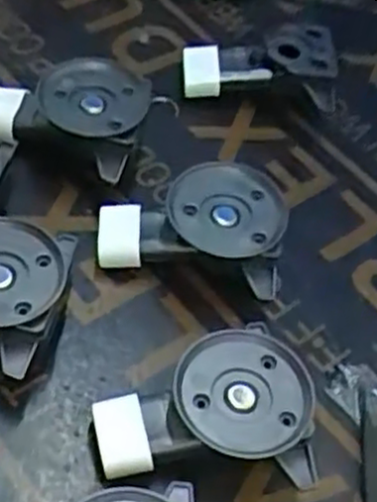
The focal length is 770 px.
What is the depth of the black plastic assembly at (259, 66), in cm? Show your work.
Opposite edges: (181, 54), (338, 70)
Actual size ≈ 7.2 cm
Apparent size = sqrt((338 - 181)^2 + (70 - 54)^2) = 158 px
Depth = focal length * actual size / apparent size = 770 * 7.2 / 158 = 35.1 cm
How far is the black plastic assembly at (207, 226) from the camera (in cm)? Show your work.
Opposite edges: (97, 226), (287, 226)
Actual size ≈ 7.0 cm
Apparent size = 287 - 97 = 190 px
Depth = focal length * actual size / apparent size = 770 * 7.0 / 190 = 28.4 cm
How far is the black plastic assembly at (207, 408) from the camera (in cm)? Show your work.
Opposite edges: (91, 407), (315, 407)
Actual size ≈ 7.1 cm
Apparent size = 315 - 91 = 224 px
Depth = focal length * actual size / apparent size = 770 * 7.1 / 224 = 24.4 cm
